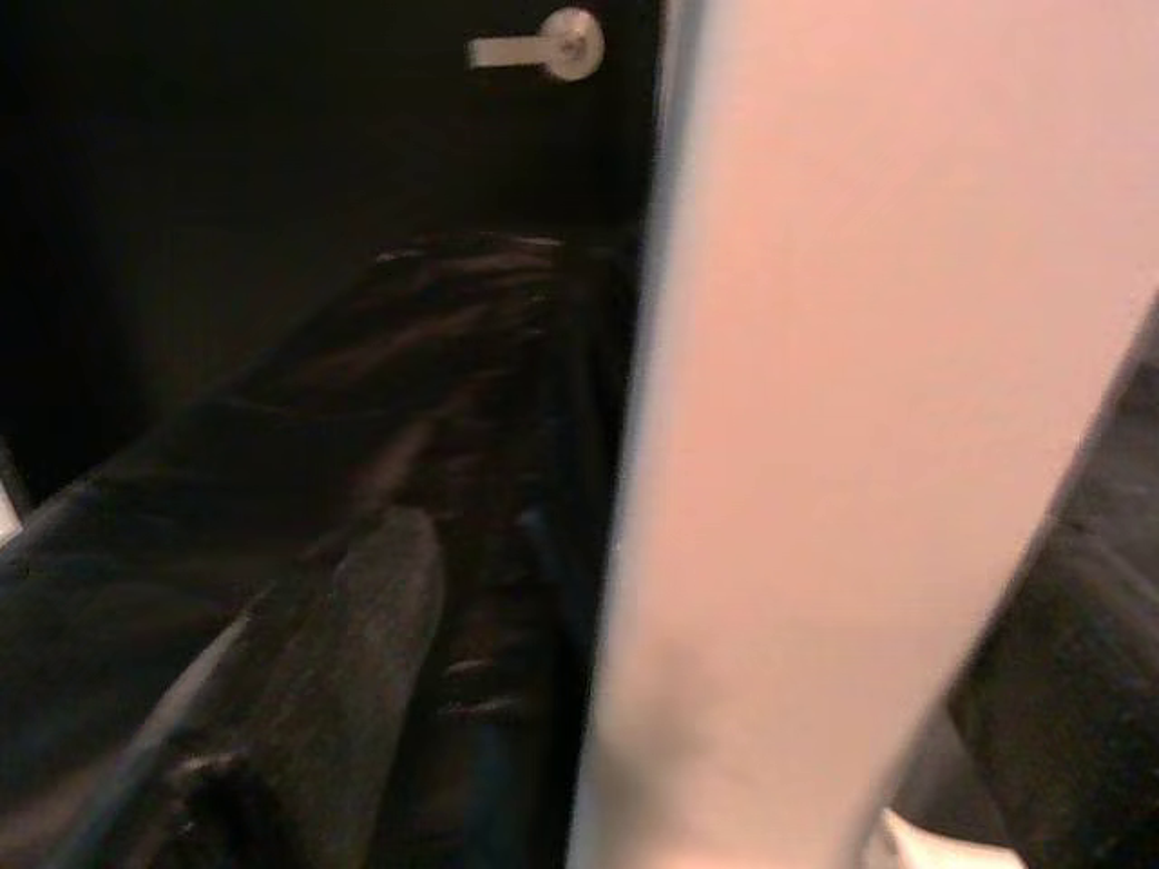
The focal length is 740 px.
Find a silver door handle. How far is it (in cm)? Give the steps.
Position in the image: (545, 46)
Edge pixels: (468, 45), (603, 45)
Size in pixels = 603 - 468 = 135 px
Physical size ~ 11.8 cm
Distance = focal length * physical size / size in pixels = 740 * 11.8 / 135 = 64.7 cm
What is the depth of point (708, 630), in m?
0.082
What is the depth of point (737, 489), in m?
0.072
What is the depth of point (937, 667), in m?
0.079
